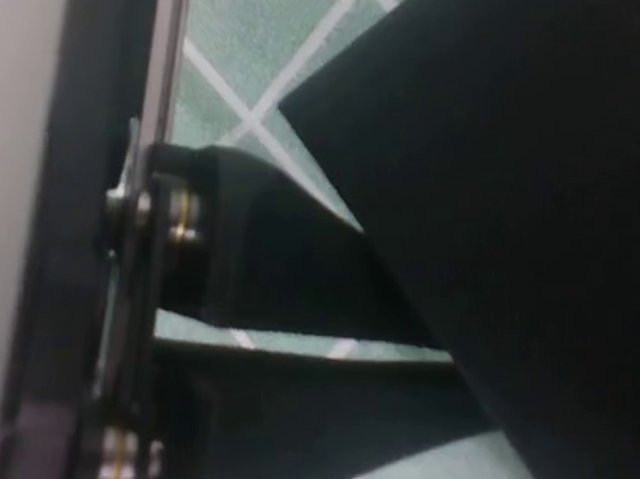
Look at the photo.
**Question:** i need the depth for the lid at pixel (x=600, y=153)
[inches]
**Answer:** 4.9in

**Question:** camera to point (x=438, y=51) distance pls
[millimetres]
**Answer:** 132mm

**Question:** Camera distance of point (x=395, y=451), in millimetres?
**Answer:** 143mm

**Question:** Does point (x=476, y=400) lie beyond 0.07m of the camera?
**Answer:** Yes

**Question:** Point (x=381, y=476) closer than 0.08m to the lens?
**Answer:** No

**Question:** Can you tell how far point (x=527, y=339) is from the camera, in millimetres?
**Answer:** 132mm

